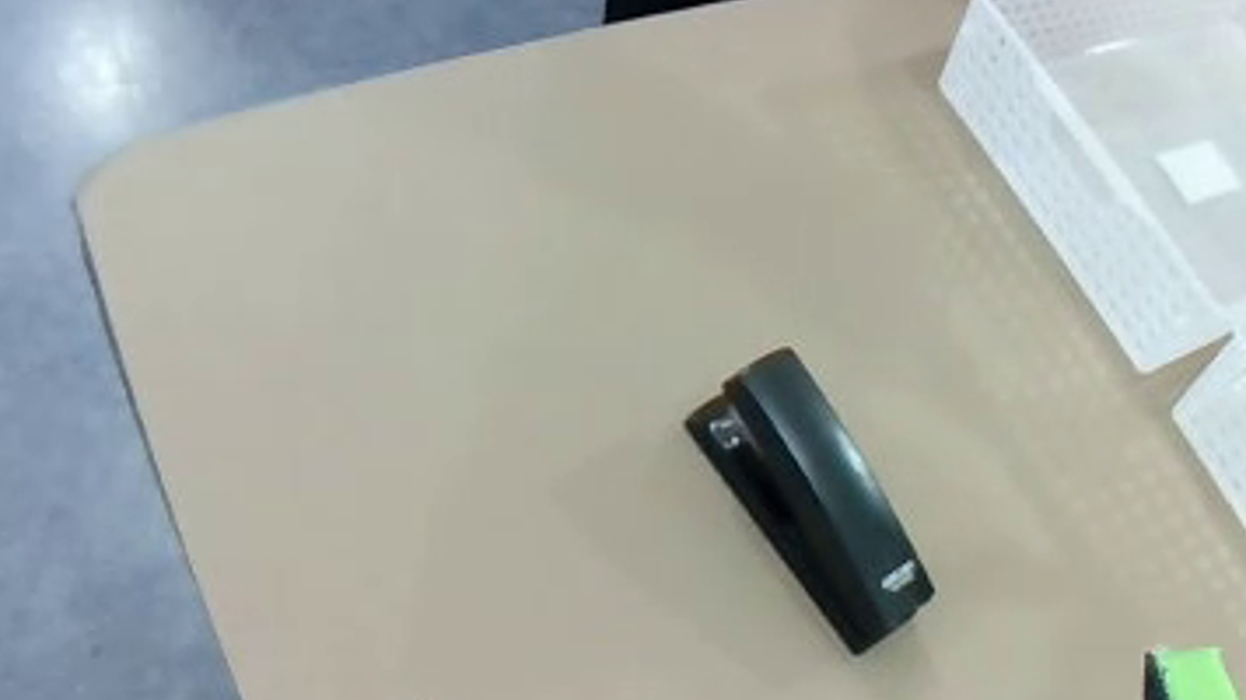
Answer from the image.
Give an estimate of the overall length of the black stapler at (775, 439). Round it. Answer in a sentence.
The actual length of the black stapler at (775, 439) is close to 11 centimeters.
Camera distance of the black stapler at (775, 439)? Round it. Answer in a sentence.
Relative to the camera, the black stapler at (775, 439) sits at a depth of 47 centimeters.
